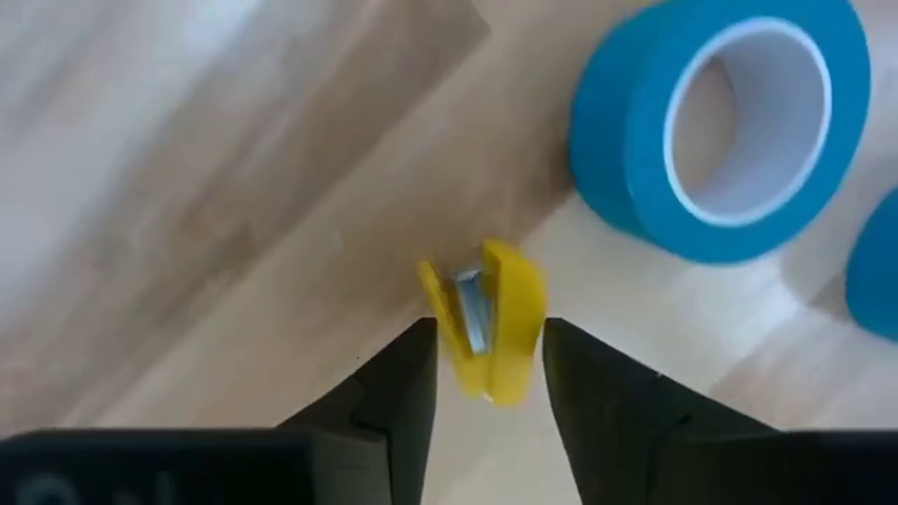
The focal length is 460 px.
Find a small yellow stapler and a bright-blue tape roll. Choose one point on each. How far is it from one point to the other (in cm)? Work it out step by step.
Small yellow stapler: at (487, 302), depth ≈ 10.4 cm
Bright-blue tape roll: at (787, 44), depth ≈ 9.3 cm
Gap across the image ≈ 8.2 cm
Depth gap = 10.4 − 9.3 = 1.1 cm
Total distance = √(gap across the image² + depth gap²) = √(8.2² + 1.1²) = 8.3 cm
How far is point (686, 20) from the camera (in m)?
0.087
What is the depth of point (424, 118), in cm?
10.2
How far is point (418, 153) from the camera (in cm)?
10.4
